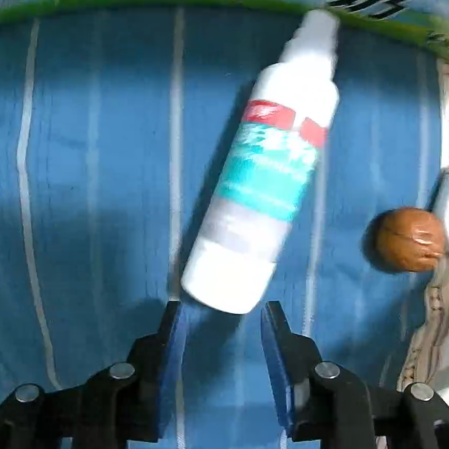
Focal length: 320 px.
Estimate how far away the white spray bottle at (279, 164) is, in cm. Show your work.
Real span ≈ 3.5 cm
Opposite edges: (231, 146), (311, 177)
Span in pixels = √((311 − 231)² + (177 − 146)²) = 86 px
Distance from the camera = focal length × real span ÷ span in pixels = 320 × 3.5 ÷ 86 = 13.0 cm
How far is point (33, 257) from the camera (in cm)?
12.6
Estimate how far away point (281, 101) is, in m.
0.118
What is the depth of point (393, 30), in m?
0.126
